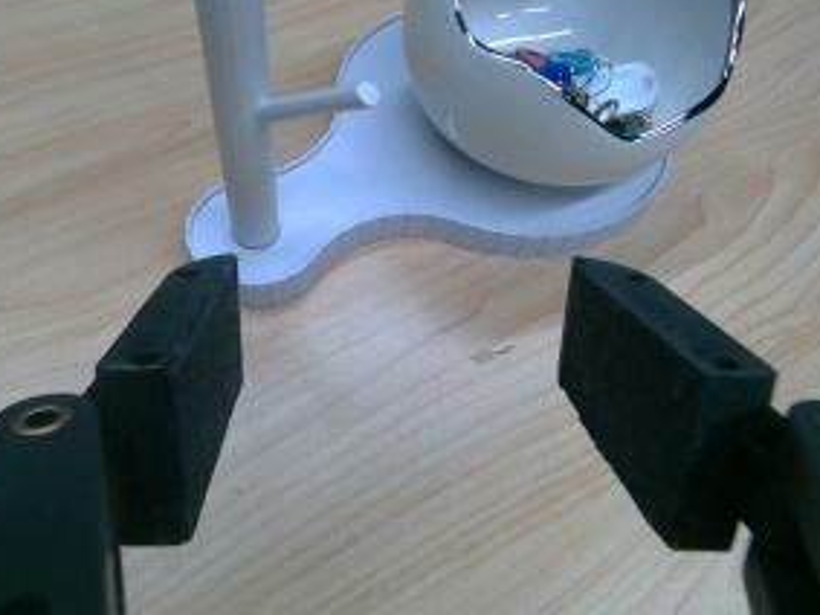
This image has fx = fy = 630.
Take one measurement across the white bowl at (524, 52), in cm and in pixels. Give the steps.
True size ≈ 13.2 cm
Endpoints: (407, 52), (737, 52)
Apparent size = 737 - 407 = 330 px
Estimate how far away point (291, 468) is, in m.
0.224
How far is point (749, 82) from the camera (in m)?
0.359
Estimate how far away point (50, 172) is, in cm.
29.0
